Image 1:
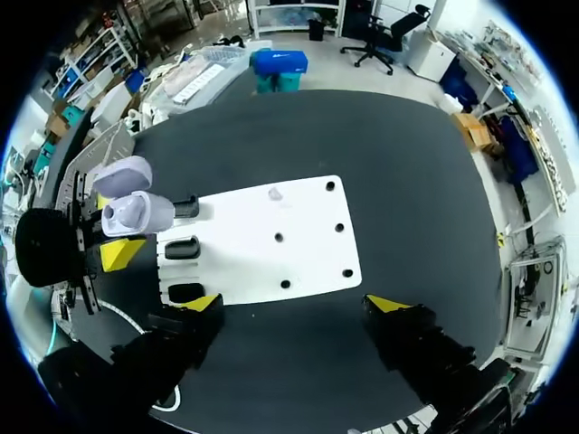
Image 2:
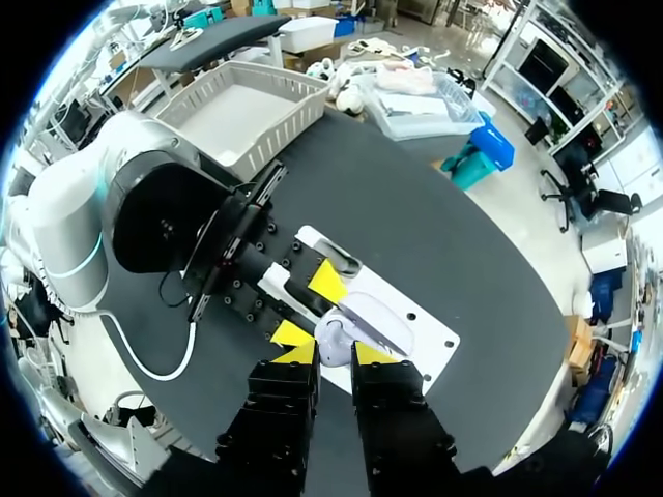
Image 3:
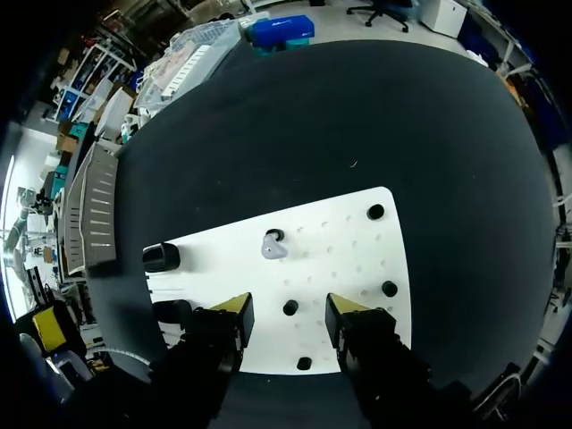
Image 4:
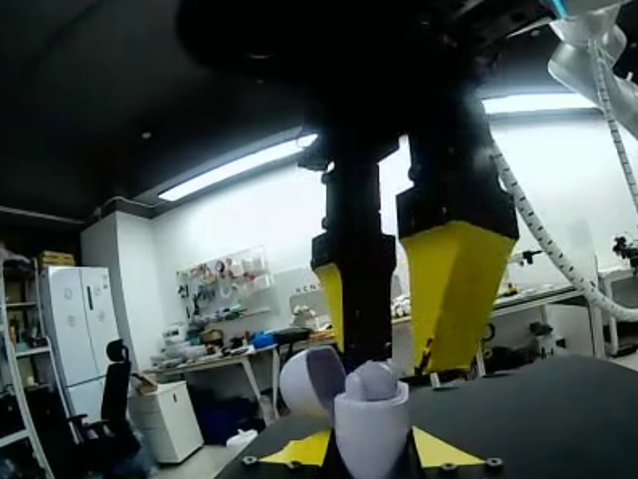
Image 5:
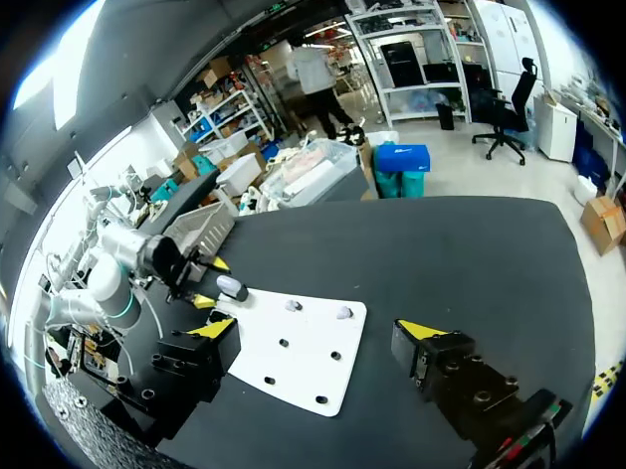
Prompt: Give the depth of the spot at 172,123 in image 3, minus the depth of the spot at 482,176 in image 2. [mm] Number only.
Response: -779

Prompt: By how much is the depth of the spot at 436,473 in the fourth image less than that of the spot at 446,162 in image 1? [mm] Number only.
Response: 225

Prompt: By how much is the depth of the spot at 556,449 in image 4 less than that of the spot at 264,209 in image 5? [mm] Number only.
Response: 787

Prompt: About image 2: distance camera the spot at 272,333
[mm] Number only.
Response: 125

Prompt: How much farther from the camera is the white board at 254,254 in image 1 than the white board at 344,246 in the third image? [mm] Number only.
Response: 103

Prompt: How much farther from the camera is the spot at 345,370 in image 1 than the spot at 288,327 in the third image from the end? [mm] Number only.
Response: 65

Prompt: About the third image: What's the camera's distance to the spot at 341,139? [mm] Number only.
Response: 156

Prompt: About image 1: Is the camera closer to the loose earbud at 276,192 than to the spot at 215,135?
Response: yes

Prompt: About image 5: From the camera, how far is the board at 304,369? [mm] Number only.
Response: 230

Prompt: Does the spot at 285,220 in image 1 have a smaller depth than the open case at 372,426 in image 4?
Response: no

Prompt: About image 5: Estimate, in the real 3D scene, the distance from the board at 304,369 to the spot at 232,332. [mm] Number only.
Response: 190

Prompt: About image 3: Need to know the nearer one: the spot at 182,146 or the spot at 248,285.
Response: spot at 248,285

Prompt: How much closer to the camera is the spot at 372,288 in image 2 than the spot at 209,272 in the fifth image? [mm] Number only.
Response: 195

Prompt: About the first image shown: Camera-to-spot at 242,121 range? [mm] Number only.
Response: 310

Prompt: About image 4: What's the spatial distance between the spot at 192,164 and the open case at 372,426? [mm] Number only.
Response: 3652

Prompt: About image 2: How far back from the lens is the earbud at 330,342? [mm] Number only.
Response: 109

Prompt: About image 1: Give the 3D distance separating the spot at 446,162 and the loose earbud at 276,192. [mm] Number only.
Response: 359

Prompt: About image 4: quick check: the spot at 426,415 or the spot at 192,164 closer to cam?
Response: spot at 426,415

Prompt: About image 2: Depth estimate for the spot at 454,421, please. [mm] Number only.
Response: 261

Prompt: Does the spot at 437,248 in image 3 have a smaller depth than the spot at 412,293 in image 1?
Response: yes

